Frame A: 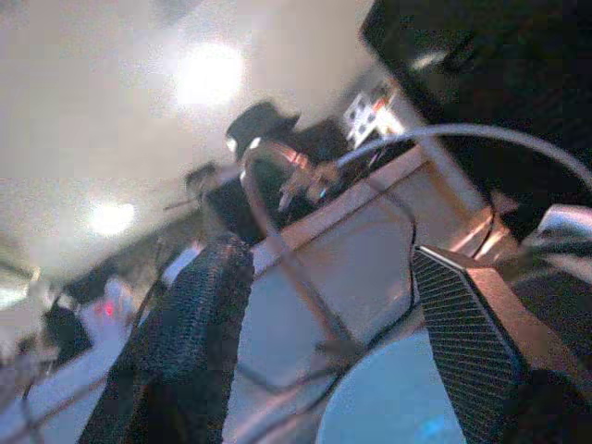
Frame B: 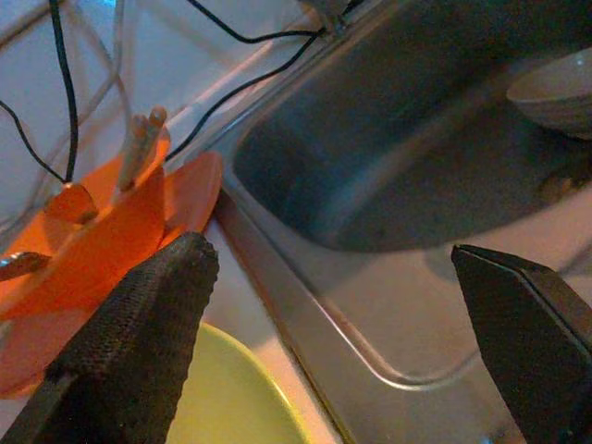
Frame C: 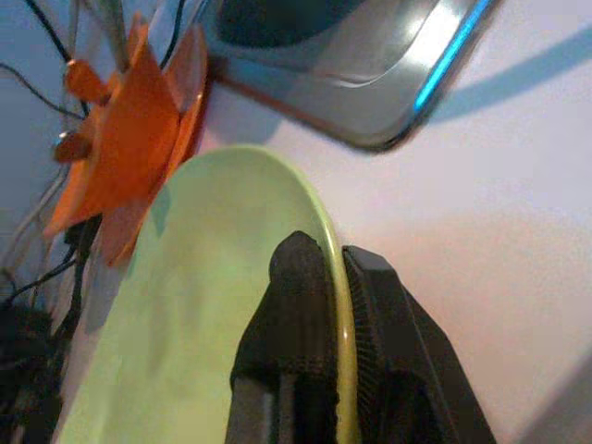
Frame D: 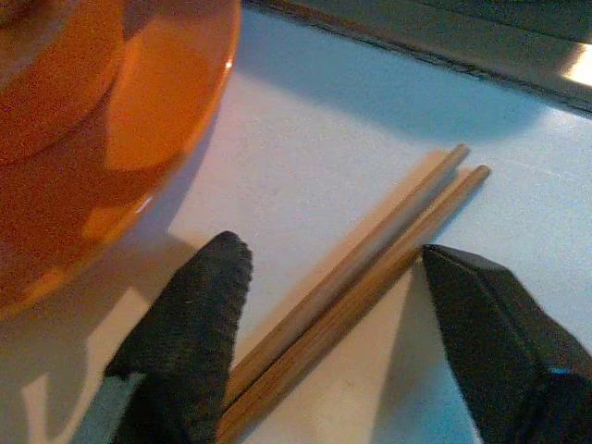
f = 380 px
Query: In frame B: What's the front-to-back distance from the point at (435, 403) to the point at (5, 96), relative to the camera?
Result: 28.7 cm
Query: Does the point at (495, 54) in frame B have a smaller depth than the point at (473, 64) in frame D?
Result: no
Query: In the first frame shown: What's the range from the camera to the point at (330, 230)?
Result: 62.9 cm
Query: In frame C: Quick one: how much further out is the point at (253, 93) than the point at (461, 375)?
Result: 16.6 cm
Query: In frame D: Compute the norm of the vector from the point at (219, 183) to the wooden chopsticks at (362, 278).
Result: 5.9 cm
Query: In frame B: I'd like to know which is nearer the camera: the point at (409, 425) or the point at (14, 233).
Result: the point at (409, 425)
